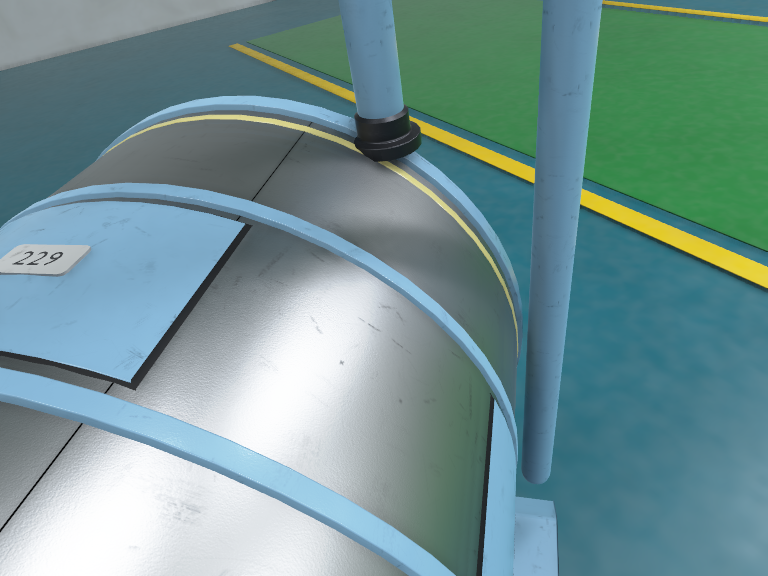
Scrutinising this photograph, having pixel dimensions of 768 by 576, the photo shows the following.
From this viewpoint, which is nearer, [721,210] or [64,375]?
[64,375]

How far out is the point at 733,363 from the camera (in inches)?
39.34

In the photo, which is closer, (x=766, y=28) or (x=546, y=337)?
(x=546, y=337)

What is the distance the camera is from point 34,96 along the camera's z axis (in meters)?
3.284

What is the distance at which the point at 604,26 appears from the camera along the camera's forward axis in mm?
2795

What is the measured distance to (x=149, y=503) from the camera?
17.2 cm

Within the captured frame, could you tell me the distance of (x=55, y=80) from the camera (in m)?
3.543

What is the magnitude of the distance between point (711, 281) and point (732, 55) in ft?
5.228

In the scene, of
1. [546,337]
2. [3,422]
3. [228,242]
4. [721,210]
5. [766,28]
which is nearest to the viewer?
[3,422]

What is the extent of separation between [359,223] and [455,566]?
18.4cm

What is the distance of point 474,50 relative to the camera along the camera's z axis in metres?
2.773

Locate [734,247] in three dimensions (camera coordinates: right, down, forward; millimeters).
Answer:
(835, -96, 1262)

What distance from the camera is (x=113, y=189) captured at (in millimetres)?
295

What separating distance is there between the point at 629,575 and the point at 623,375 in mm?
376

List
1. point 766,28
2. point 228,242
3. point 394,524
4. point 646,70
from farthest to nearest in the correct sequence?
point 766,28 → point 646,70 → point 228,242 → point 394,524

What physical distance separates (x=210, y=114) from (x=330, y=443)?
26.7 centimetres

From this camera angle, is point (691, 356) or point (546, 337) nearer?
point (546, 337)

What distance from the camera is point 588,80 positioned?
0.314 meters

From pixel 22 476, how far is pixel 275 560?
3.34 inches

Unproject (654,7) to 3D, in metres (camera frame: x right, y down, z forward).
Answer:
(1.501, -1.557, 2.939)

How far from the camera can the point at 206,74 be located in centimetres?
314.3

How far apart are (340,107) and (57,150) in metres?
1.326

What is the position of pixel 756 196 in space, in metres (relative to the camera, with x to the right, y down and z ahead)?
(0.986, -0.242, 1.403)
